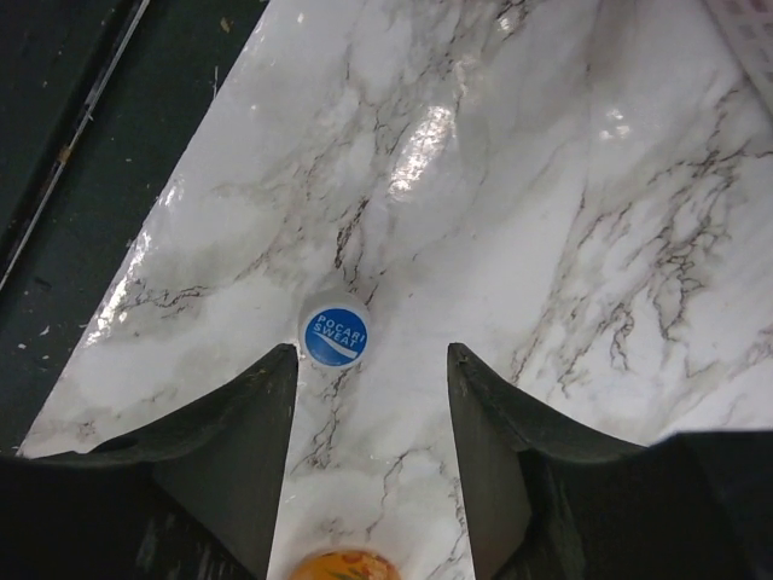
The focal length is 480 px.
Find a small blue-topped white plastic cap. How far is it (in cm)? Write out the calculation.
Position in the image: (333, 325)
Endpoints: (333, 290), (333, 367)
Apparent size = 367 − 290 = 77 px
Real size ≈ 3.1 cm
Depth = focal length × real size / apparent size = 480 × 3.1 / 77 = 19.3 cm
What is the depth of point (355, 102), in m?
0.18
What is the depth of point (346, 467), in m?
0.22
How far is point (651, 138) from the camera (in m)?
0.20
